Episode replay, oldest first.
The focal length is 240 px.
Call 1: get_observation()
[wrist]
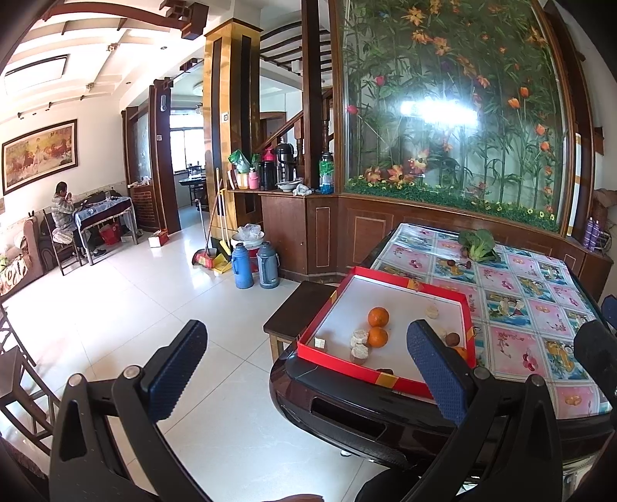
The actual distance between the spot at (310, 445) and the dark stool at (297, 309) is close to 2.0 feet.
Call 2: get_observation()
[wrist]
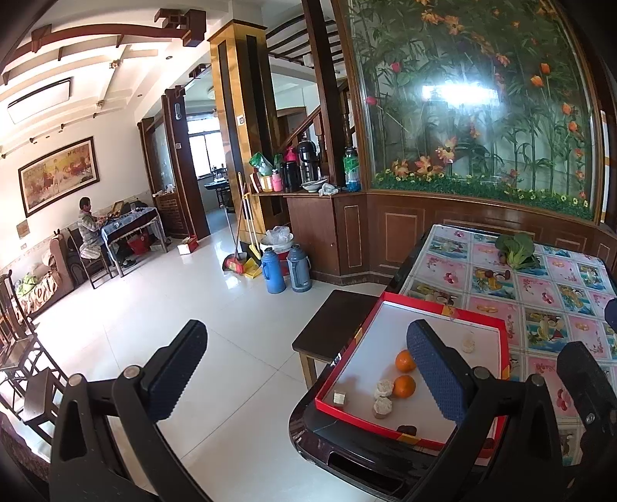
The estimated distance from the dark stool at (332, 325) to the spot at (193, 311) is 4.7 feet.
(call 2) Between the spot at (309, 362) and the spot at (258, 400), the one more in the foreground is the spot at (309, 362).
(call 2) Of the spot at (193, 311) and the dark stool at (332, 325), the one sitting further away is the spot at (193, 311).
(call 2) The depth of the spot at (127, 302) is 6.6 feet.
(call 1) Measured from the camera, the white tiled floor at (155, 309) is 5.2 feet away.
